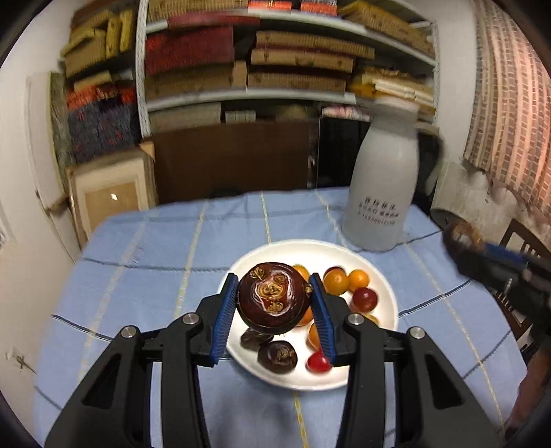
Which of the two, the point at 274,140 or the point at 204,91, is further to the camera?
the point at 274,140

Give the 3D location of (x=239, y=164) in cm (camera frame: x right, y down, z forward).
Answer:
(-17.0, -32.5, 105.8)

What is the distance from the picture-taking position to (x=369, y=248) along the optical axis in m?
0.408

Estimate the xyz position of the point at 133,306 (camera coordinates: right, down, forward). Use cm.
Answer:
(-23.4, 13.4, 28.2)

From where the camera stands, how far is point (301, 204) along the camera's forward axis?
55.5cm

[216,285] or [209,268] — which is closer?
[216,285]

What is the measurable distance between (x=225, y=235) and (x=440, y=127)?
5.410 feet

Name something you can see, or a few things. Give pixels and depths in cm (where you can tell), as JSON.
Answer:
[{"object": "dark brown water chestnut", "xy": [274, 298]}, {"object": "worktop", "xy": [155, 258], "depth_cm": 38.0}, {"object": "chair", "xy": [517, 241]}, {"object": "white plate", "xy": [387, 303], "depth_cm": 27.1}]

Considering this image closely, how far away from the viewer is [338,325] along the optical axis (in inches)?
3.04

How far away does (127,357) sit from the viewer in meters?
0.051

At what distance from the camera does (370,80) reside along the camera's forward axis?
0.918m

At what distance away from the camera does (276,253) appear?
36.7 centimetres

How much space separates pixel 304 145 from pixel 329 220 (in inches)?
28.24

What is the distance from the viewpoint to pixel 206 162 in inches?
40.05

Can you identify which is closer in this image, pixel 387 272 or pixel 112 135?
pixel 387 272

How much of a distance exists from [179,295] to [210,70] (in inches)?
39.29

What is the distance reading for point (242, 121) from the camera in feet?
3.205

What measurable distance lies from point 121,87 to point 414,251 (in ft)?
6.010
